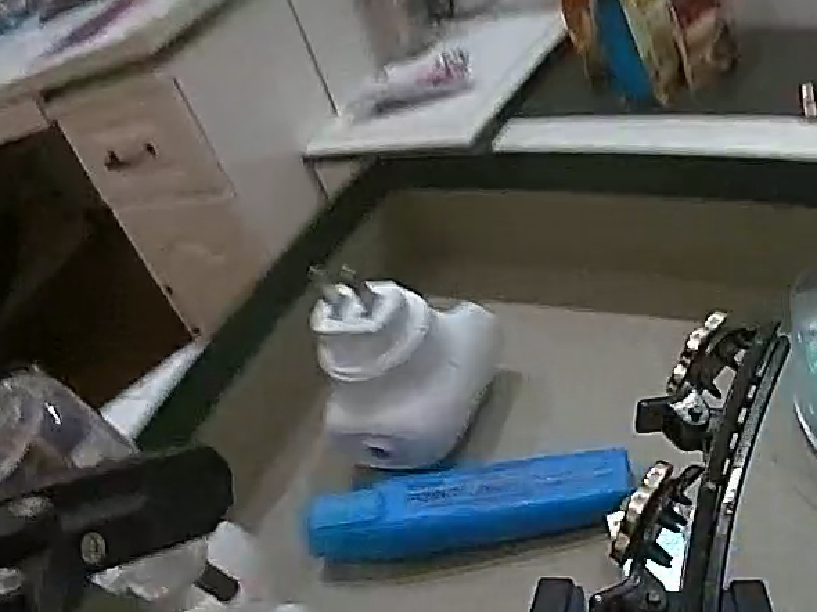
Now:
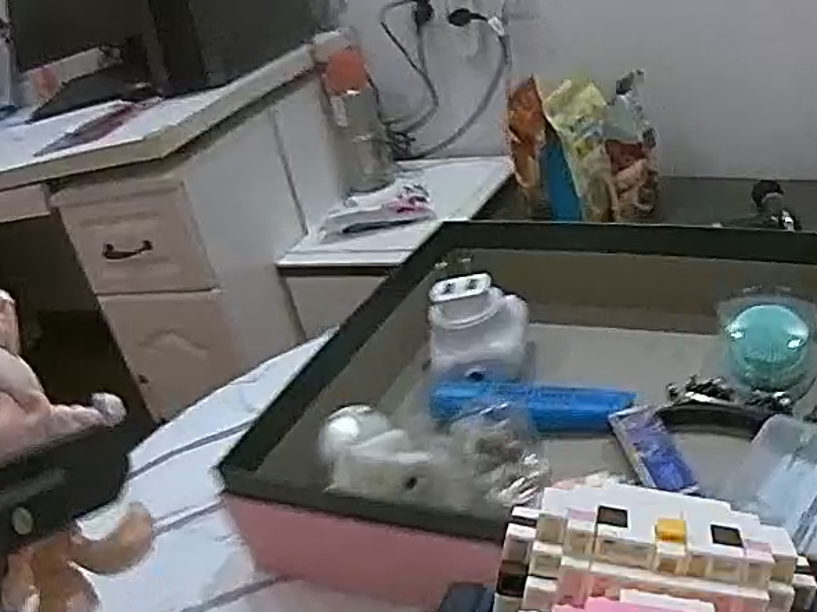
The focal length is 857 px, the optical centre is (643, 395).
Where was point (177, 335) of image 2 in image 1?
[194, 242]
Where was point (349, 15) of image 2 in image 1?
out of view
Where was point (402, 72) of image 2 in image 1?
out of view
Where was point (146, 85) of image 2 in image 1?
out of view
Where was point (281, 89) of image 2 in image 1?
out of view
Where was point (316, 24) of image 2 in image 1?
out of view
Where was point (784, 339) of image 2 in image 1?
out of view
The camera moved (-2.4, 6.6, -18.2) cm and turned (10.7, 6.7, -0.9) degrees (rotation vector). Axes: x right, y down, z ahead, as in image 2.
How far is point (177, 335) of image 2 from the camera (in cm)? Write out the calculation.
Same point in image 1: (194, 242)
Lens distortion: too large to triangulate
Depth by eye ≈ 123.8 cm
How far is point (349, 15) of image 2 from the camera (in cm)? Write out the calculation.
Same point in image 1: out of view, so can't triangulate
Depth by eye ≈ 141.0 cm
